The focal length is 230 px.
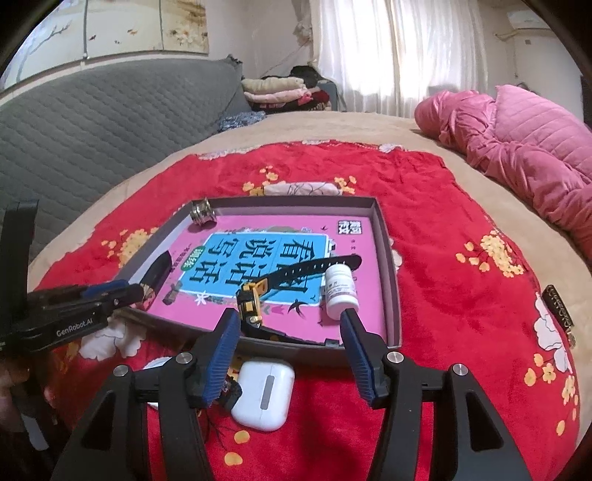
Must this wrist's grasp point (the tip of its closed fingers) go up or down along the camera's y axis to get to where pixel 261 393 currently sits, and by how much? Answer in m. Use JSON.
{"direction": "down", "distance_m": 0.061}

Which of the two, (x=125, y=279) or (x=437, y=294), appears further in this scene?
(x=125, y=279)

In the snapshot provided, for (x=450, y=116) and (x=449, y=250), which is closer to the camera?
(x=449, y=250)

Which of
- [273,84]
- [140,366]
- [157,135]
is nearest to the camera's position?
[140,366]

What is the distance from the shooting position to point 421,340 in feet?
0.536

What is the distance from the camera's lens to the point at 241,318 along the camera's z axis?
0.521ft

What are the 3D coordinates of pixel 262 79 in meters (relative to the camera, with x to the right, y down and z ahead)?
(-0.255, -1.550, 1.587)

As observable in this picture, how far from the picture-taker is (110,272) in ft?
0.905

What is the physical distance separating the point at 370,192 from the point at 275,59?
2619mm

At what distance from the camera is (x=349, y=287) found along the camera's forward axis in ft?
0.600

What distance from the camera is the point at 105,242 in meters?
0.324

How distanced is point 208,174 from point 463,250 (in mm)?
557

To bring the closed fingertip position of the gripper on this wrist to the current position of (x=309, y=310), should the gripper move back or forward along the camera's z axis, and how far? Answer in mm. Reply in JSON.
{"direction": "forward", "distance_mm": 70}

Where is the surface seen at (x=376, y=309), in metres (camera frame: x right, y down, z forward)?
(0.075, 0.049, 0.189)

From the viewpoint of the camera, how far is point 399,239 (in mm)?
266

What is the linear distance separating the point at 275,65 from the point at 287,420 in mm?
2903

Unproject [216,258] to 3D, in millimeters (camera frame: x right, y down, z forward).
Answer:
(-93, 6, 272)

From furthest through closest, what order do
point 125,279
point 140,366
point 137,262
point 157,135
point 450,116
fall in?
point 157,135 > point 450,116 > point 137,262 > point 125,279 > point 140,366

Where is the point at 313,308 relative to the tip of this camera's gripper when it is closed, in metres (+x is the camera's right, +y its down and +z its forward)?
(0.019, 0.013, 0.073)

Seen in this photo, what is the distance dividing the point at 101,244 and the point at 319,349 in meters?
0.424

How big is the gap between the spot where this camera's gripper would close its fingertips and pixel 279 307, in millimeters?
79

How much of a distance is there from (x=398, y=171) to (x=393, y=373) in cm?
47.3

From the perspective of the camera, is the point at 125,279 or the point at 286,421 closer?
the point at 286,421

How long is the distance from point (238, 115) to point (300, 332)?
1.586 metres

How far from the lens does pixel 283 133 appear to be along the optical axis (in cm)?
86.5

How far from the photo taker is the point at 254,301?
0.163m

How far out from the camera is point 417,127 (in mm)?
974
